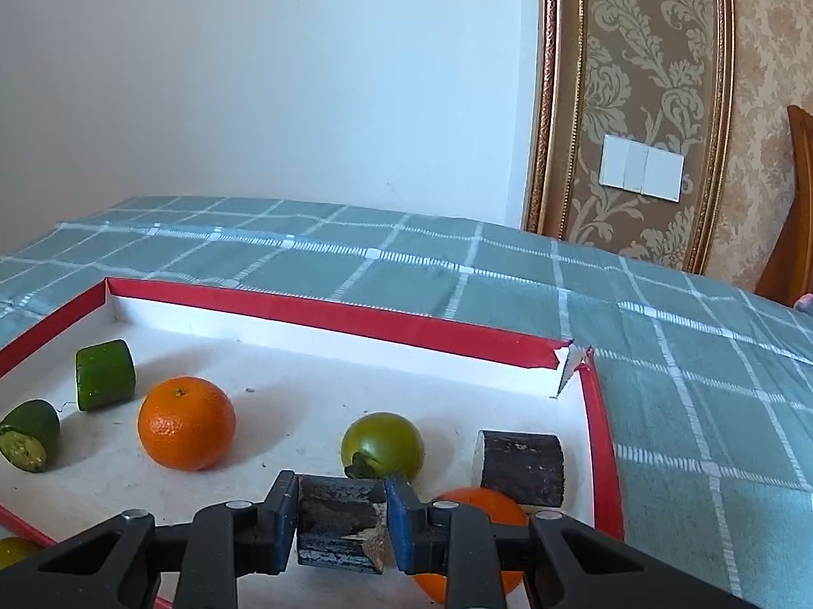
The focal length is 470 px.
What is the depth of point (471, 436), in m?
0.224
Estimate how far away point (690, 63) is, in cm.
50.7
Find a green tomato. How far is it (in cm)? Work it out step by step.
Position in the image: (382, 444)
Edges: (342, 443), (424, 448)
Size in the image = sqrt((424 - 342)^2 + (448 - 443)^2) = 82 px
True size: about 3.3 cm
Depth = focal length * true size / size in the image = 470 * 3.3 / 82 = 18.9 cm
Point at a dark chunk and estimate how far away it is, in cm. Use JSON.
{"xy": [343, 515], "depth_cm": 12.4}
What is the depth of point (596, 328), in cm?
32.6
